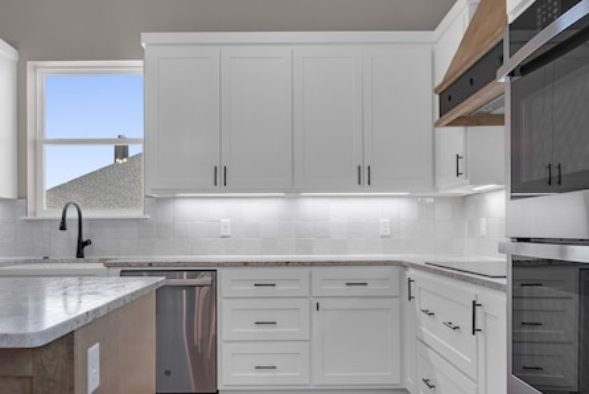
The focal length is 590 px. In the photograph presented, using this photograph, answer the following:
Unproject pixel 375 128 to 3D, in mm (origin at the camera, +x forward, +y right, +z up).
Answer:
(3958, 542, 453)

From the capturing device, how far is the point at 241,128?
393 cm

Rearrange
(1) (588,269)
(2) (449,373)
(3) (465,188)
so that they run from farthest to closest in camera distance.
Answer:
(3) (465,188)
(2) (449,373)
(1) (588,269)

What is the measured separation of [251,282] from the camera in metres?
3.60

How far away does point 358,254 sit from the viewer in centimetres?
426

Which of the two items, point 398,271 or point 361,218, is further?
point 361,218

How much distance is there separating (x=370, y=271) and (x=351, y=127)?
0.99 meters

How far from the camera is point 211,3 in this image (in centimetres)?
434

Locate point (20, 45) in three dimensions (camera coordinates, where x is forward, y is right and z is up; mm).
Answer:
(4289, -2008, 1106)

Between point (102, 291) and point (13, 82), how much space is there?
3.16 m

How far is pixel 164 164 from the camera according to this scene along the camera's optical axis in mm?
3897

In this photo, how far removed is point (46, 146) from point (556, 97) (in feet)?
12.9

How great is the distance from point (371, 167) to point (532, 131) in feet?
8.60

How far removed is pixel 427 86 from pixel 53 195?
2811 mm

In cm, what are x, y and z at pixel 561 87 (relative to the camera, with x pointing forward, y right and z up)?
(119, 53, 22)

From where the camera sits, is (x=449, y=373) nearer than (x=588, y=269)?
No

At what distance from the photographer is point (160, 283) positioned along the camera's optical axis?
2035 millimetres

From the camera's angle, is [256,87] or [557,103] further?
[256,87]

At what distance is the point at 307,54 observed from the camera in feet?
13.0

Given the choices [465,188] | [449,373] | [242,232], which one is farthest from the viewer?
[242,232]

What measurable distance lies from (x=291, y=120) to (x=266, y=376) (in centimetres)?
166

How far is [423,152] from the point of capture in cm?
395

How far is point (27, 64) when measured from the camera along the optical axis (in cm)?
427
